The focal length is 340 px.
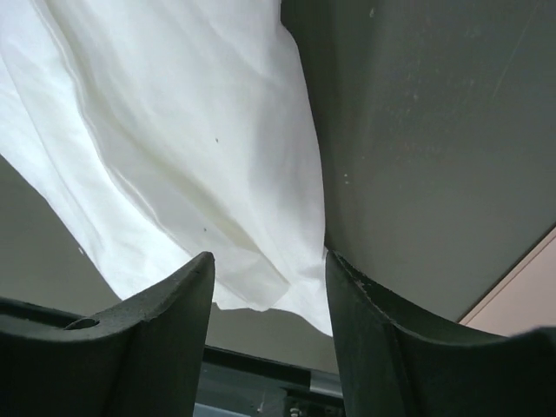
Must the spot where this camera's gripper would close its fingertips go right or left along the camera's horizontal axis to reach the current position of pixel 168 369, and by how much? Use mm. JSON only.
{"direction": "left", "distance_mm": 23}

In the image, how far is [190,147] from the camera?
0.176 metres

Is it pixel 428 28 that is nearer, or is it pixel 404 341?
pixel 404 341

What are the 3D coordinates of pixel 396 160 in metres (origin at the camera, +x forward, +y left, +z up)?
(0.186, -0.065, 0.028)

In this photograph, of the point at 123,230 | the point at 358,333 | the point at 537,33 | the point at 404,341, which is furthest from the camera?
the point at 123,230

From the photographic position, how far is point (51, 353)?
0.043 m

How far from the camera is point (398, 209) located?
206 millimetres

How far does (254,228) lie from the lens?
7.98 inches

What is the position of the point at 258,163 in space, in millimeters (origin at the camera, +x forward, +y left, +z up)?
(172, 10, 24)

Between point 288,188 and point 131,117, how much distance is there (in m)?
0.088

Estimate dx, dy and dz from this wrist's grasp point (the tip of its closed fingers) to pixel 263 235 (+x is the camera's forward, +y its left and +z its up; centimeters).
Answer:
(5.5, 0.5, 0.6)

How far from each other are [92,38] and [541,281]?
29.4 centimetres

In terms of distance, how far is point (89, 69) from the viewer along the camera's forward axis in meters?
0.163

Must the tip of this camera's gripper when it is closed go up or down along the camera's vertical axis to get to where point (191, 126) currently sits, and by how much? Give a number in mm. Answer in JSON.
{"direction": "up", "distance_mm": 62}

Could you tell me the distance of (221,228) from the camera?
21.0cm

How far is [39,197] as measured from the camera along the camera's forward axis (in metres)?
0.266

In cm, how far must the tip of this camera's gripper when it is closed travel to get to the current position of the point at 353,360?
6.1

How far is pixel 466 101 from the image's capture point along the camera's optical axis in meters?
0.159

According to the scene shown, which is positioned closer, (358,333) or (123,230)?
(358,333)

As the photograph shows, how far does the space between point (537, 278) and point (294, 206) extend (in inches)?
6.62

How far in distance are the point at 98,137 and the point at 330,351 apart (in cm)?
27.1

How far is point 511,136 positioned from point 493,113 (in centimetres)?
1.6

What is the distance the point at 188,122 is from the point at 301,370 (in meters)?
0.301

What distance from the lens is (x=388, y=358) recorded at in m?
0.069

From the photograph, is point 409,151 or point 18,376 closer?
point 18,376

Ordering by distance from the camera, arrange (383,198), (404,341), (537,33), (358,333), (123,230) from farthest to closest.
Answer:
(123,230), (383,198), (537,33), (358,333), (404,341)

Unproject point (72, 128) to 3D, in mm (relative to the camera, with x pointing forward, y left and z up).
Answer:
(185, 113, 46)
